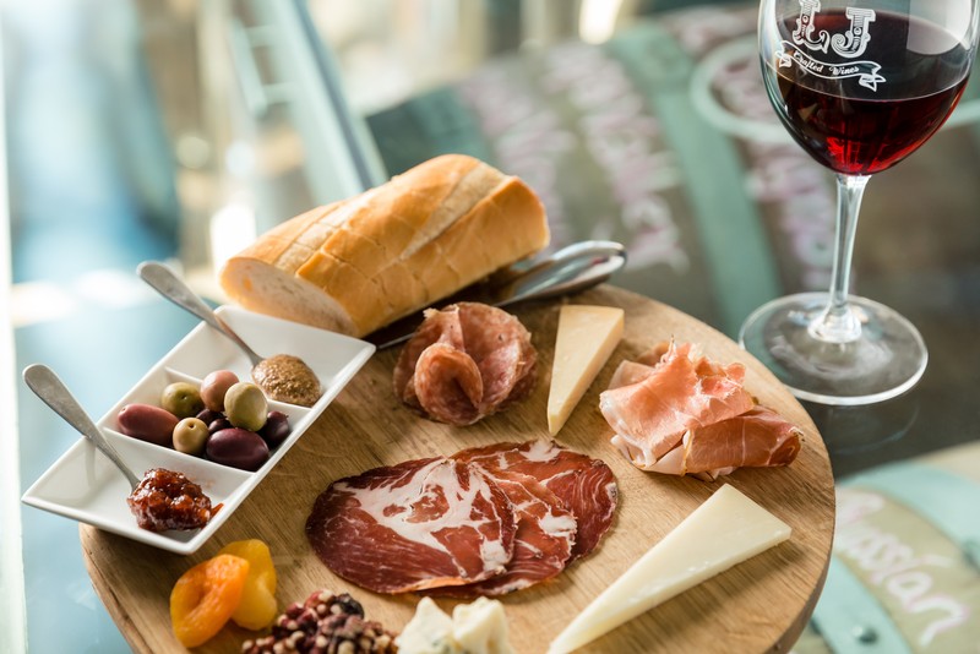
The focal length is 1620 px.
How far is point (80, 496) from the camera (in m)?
0.757
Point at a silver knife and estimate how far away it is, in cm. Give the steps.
Location: (526, 283)
Opposite edges: (364, 337), (624, 249)
Apparent size = √((624 − 364)² + (337 − 249)²) = 274 px
Actual size ≈ 15.2 cm
Distance = focal length × actual size ÷ apparent size = 1620 × 15.2 ÷ 274 = 89.9 cm
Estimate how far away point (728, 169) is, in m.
0.996
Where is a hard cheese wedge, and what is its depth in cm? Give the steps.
Location: (580, 355)
Opposite edges: (549, 430), (600, 306)
Apparent size = √((600 − 549)² + (430 − 306)²) = 134 px
Actual size ≈ 7.0 cm
Distance = focal length × actual size ÷ apparent size = 1620 × 7.0 ÷ 134 = 84.6 cm
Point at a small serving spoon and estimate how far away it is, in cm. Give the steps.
Location: (190, 301)
Opposite edges: (142, 262), (261, 360)
Apparent size = √((261 − 142)² + (360 − 262)²) = 154 px
Actual size ≈ 8.1 cm
Distance = focal length × actual size ÷ apparent size = 1620 × 8.1 ÷ 154 = 85.2 cm
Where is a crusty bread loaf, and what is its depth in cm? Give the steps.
Location: (388, 248)
Opposite edges: (229, 296), (538, 201)
Apparent size = √((538 − 229)² + (296 − 201)²) = 323 px
Actual size ≈ 17.3 cm
Distance = focal length × actual size ÷ apparent size = 1620 × 17.3 ÷ 323 = 86.8 cm
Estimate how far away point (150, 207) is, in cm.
96.5
